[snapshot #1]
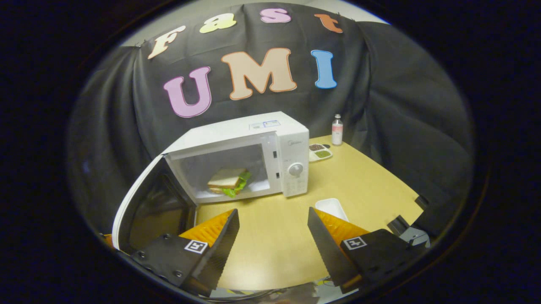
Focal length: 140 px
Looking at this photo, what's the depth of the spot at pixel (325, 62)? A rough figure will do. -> 558 mm
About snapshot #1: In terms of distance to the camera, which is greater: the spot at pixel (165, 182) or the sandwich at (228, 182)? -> the sandwich at (228, 182)
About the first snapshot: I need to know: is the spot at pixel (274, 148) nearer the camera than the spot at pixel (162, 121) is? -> yes
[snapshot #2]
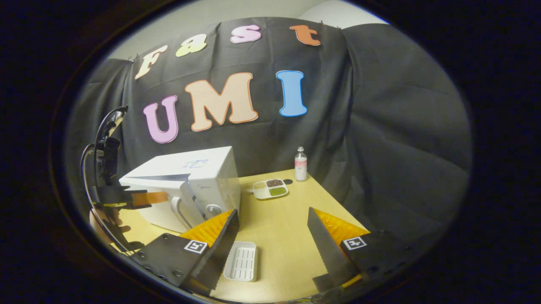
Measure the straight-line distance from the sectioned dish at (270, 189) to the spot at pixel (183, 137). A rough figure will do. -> 559 mm
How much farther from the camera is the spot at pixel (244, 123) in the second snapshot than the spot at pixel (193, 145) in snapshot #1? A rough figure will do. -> 340 mm
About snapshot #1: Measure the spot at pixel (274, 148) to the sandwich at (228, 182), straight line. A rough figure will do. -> 191 mm
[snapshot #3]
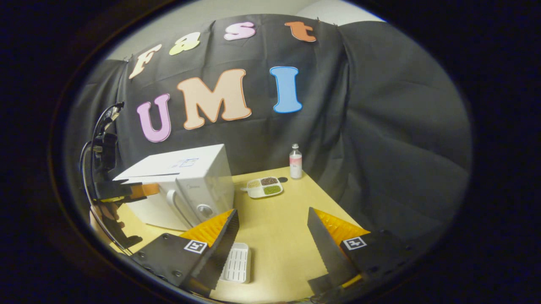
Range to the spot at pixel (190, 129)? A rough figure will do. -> 600 mm
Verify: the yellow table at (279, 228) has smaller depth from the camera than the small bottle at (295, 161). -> yes
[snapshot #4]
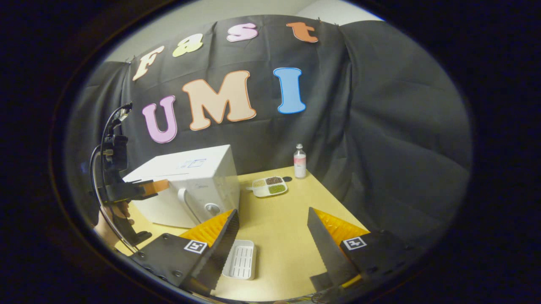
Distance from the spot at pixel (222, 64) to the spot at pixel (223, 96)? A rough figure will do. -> 210 mm
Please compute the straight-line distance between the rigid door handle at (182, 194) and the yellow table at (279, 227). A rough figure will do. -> 305 mm
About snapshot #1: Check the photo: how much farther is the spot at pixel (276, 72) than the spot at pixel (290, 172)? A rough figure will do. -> 203 mm
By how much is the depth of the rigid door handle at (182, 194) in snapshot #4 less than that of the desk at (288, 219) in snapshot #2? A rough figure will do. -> 146 mm
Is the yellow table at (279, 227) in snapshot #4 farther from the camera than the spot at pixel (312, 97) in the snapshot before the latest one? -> no
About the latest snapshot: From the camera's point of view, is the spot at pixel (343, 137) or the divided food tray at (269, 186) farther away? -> the spot at pixel (343, 137)
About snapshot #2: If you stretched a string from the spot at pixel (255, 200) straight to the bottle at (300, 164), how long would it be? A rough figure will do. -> 276 mm
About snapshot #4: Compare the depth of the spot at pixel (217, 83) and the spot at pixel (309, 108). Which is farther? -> the spot at pixel (309, 108)
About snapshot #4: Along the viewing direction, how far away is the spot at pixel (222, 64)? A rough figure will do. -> 513 mm
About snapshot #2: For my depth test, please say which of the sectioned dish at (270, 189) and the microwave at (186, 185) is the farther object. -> the sectioned dish
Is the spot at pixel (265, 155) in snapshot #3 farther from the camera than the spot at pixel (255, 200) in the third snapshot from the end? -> yes
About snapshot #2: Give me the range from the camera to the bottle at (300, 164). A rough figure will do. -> 619 mm
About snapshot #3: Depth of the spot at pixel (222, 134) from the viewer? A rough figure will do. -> 648 mm
